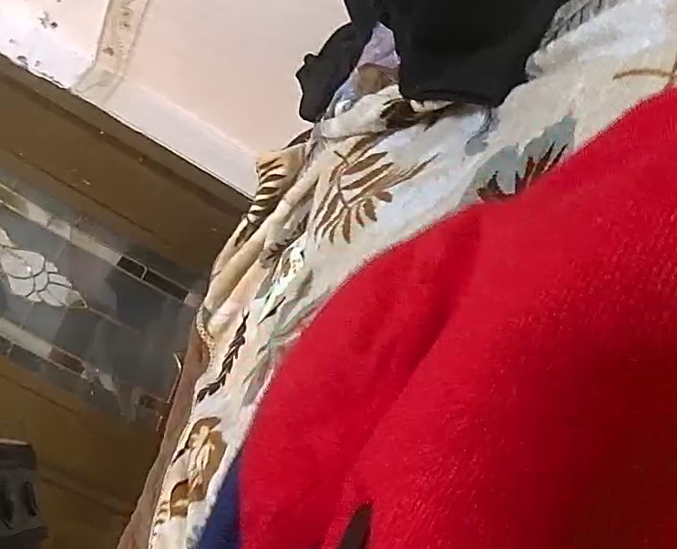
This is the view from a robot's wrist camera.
Question: Is the red garment at (539, 367) at less than 4 cm from the camera?
A. No
B. Yes
Answer: A. No

Question: What is the direct line distance between the surface at (439, 137) and the red garment at (539, 367)?
A. 42.3 cm
B. 74.3 cm
Answer: A. 42.3 cm

Question: Let me check the distance from the surface at (292, 102) to the surface at (333, 157).
A. 62.2 cm
B. 29.0 cm
C. 42.5 cm
Answer: A. 62.2 cm

Question: I want to know how far the surface at (139, 194) is from the camera.
A. 176.7 cm
B. 125.1 cm
Answer: B. 125.1 cm

Question: Depth difference? the surface at (85, 8) vs. the surface at (288, 165).
A. 73.7 cm
B. 20.3 cm
C. 31.2 cm
D. 47.9 cm
Answer: C. 31.2 cm

Question: Taking depth into account, what's the distance between the surface at (217, 280) and the surface at (288, 165)?
A. 4.9 cm
B. 9.5 cm
C. 18.4 cm
D. 36.0 cm
Answer: C. 18.4 cm

Question: Give me the depth of the surface at (333, 157).
A. 60.2 cm
B. 127.4 cm
Answer: A. 60.2 cm

